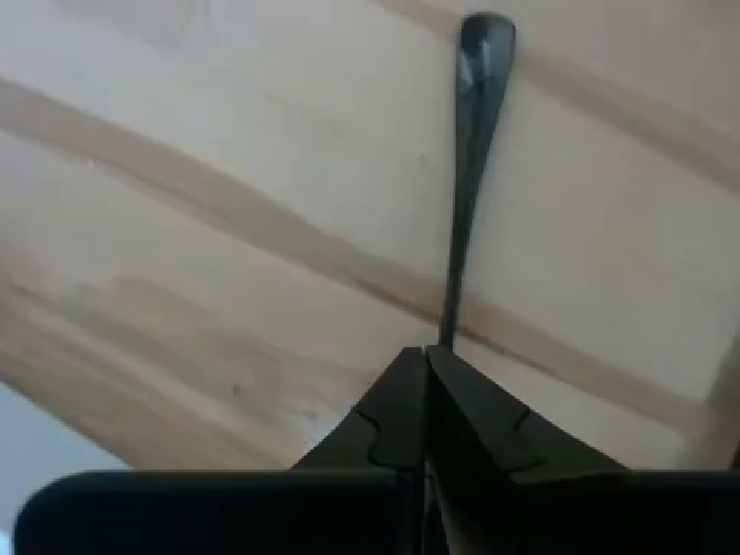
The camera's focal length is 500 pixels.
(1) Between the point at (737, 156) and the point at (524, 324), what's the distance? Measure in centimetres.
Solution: They're about 8.2 cm apart.
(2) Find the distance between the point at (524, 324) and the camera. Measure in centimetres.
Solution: Estimated at 15.0 cm.
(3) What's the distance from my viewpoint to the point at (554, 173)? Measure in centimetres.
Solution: Close to 15.0 cm.
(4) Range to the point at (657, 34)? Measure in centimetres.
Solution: Roughly 14.8 cm.
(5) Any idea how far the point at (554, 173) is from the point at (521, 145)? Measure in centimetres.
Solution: About 1.3 cm, straight-line.
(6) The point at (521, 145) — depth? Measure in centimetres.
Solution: Estimated at 15.0 cm.
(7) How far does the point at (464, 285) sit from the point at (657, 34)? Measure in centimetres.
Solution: That's roughly 9.6 cm.
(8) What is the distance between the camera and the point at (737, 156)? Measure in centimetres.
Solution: 14.7 cm or so.
